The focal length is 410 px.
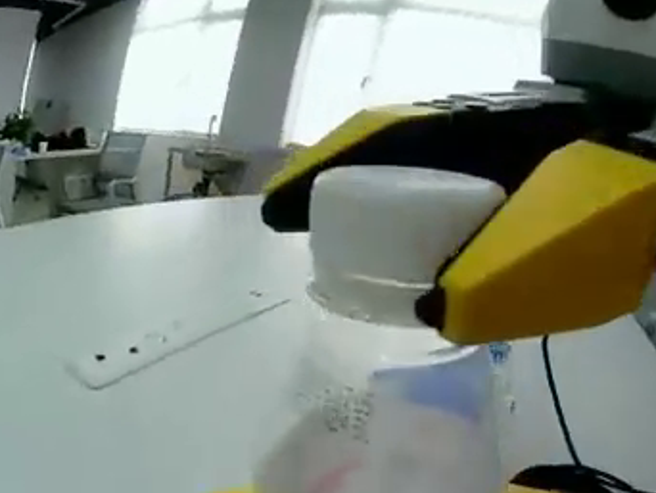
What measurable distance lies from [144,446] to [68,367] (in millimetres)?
125

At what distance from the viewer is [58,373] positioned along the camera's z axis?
10.78 inches

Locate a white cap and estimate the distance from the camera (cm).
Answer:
(396,229), 5.2 cm

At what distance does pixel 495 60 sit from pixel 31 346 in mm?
2628

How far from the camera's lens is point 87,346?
1.055ft

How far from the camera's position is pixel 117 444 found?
0.219 m

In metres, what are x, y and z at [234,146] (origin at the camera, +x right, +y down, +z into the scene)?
(-0.751, -0.810, 3.124)

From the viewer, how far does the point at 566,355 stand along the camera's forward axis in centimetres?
46.2

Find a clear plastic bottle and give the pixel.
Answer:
[374, 490]

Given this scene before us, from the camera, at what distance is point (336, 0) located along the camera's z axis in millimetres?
2656

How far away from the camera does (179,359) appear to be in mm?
334

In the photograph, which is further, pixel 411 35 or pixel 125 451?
pixel 411 35

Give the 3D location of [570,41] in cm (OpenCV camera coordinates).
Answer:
(8.4, -8.0, 11.4)

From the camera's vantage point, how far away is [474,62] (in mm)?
2262

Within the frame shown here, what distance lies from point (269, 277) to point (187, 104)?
3386 mm

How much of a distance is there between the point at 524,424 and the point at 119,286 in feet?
1.576

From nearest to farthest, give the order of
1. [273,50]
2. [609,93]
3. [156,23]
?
[609,93]
[273,50]
[156,23]

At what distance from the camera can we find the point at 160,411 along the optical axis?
0.261 meters

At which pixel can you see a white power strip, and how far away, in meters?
(175, 338), 0.367 meters

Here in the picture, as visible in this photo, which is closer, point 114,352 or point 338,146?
point 338,146
